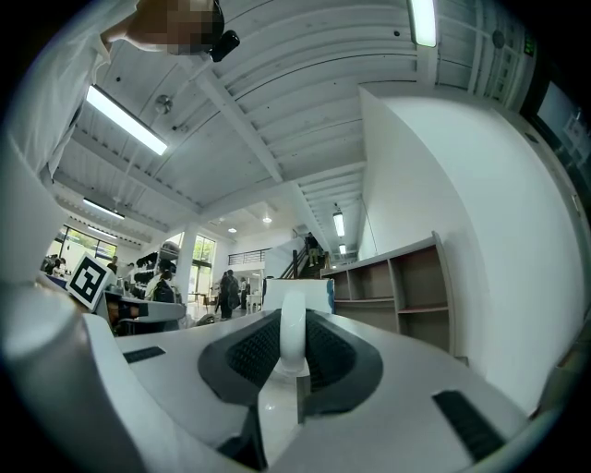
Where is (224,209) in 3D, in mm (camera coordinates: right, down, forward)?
(-1430, -539, 2564)

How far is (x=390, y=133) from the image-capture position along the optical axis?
833mm

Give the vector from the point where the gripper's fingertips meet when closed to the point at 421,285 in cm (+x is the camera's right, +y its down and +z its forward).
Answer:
(61.8, 19.0, 42.1)

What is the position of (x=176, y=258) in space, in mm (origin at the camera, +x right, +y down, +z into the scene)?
(-2726, 497, 2576)

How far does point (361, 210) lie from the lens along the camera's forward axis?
3216 mm

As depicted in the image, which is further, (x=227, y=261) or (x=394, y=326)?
(x=227, y=261)

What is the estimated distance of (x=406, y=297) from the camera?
59.8 centimetres

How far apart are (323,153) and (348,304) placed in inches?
76.79

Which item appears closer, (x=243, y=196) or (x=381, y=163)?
(x=381, y=163)

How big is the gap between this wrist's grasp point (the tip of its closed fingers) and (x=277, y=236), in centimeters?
468.0

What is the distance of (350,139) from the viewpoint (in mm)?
1611

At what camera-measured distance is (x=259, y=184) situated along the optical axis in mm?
2287

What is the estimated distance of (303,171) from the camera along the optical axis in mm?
2037

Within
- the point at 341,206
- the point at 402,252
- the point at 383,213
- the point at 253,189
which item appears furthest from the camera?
the point at 341,206

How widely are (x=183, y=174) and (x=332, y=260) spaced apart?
5264 millimetres

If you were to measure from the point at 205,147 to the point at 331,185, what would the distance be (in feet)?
7.126

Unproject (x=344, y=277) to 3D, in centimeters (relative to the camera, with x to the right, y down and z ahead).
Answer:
(38.9, 33.4, 107.1)

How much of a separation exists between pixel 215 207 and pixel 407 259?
121.56 inches

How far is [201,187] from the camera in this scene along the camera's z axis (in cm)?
229.8

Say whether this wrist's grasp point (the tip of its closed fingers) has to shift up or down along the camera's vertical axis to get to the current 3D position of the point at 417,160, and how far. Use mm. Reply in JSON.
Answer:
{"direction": "up", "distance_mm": 511}

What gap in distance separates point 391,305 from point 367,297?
207 millimetres

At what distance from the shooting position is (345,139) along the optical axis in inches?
63.77

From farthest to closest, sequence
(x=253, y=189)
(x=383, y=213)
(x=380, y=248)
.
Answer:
(x=253, y=189)
(x=380, y=248)
(x=383, y=213)

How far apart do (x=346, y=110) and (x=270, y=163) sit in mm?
1181

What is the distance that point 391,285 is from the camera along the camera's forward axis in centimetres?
68.8

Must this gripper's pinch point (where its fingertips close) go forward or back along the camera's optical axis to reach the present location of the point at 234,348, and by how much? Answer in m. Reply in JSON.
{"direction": "back", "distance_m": 0.051}

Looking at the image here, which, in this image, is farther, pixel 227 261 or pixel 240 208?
pixel 227 261
